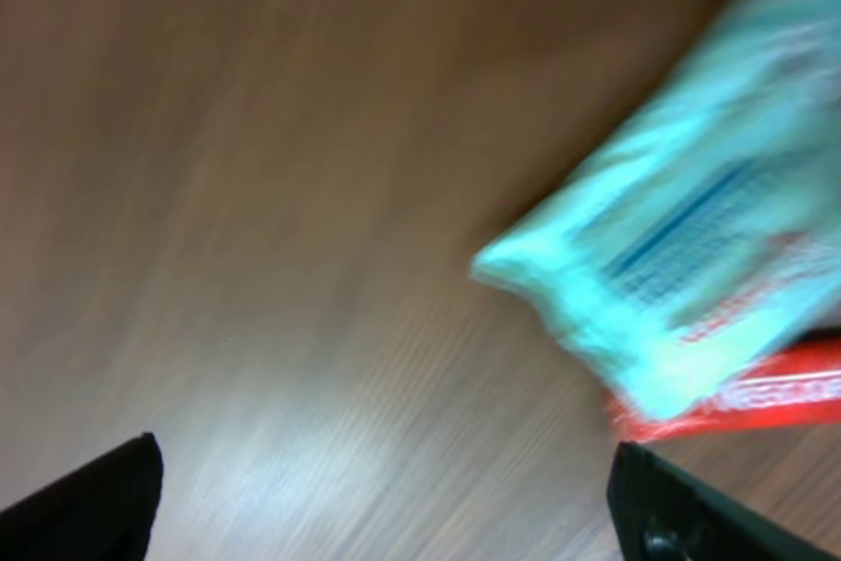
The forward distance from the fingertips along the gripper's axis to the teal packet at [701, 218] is 80 millimeters.
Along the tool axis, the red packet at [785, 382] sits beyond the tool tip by 63 millimeters.
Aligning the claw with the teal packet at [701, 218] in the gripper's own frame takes 99 millimeters right and 23 millimeters up.
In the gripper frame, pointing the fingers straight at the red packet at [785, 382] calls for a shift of 130 millimeters right and 27 millimeters down.
